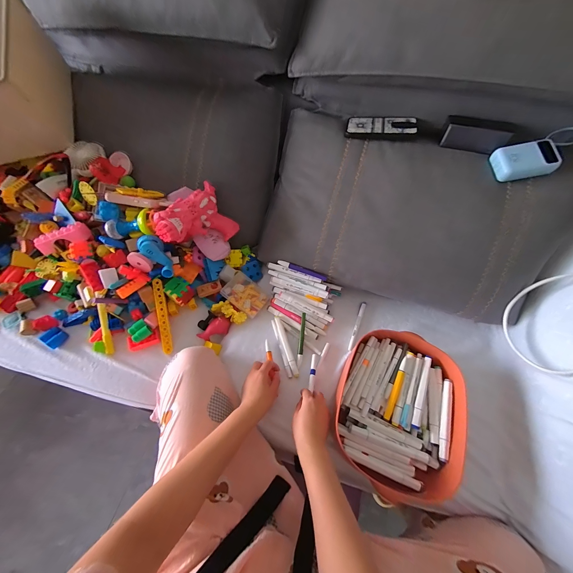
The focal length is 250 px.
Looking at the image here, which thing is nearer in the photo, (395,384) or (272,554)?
(272,554)

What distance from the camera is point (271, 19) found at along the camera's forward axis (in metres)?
0.540

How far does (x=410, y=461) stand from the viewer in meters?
0.467

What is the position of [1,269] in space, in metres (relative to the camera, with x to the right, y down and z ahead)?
(-0.726, -0.044, 0.644)

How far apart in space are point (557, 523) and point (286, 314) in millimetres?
583

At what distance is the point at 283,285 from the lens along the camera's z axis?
0.646 m

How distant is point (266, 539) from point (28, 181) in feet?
3.003

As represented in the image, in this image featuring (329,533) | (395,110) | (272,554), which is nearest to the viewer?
(329,533)

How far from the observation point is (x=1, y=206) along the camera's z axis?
26.10 inches

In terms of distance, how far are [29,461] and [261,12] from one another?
143.5 cm

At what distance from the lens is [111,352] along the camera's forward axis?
59.1 centimetres

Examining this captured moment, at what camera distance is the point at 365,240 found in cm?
57.0

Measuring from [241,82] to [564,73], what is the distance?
65.0 centimetres

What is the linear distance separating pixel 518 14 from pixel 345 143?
1.074 feet

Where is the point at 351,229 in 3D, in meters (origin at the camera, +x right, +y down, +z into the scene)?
(0.147, -0.131, 0.576)

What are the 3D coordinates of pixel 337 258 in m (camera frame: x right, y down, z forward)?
(0.121, -0.066, 0.601)

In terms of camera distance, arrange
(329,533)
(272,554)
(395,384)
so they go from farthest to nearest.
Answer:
(395,384) > (272,554) > (329,533)

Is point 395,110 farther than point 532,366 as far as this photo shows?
Yes

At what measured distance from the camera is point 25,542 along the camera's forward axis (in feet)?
2.487

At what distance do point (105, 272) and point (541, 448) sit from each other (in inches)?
36.47

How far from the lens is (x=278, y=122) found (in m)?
0.668

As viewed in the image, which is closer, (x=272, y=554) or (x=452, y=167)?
(x=272, y=554)

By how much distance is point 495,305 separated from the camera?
0.566 metres
